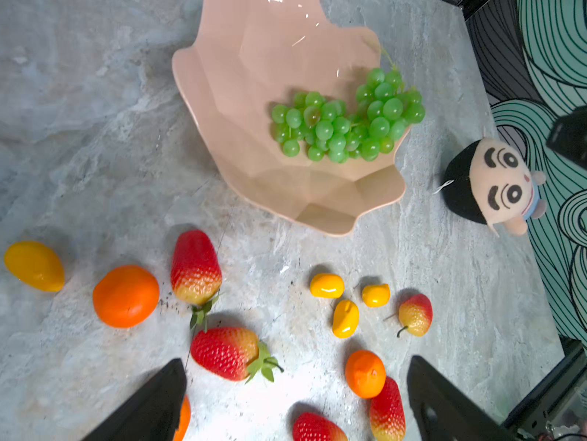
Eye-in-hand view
Query: Where do I need to move, side to side and up and down, to be pointing at the strawberry near 387,417?
Result: Shift it 9.3 centimeters to the right and 19.2 centimeters down.
Query: how far in front of the tool tip is the black-haired plush doll near 492,195, along the approach
Result: It's 25.0 centimeters.
Query: Determine how far the end effector tips are from the tangerine near 365,372.
Result: 19.4 centimeters, roughly.
Query: How far across, left or right, is the black-haired plush doll near 492,195 from the jaws?
Result: It's 26.2 centimeters to the right.
Query: how far in front of the tool tip is the peach-pink shell-shaped fruit bowl near 269,49, along the approach
Result: Around 26.7 centimeters to go.
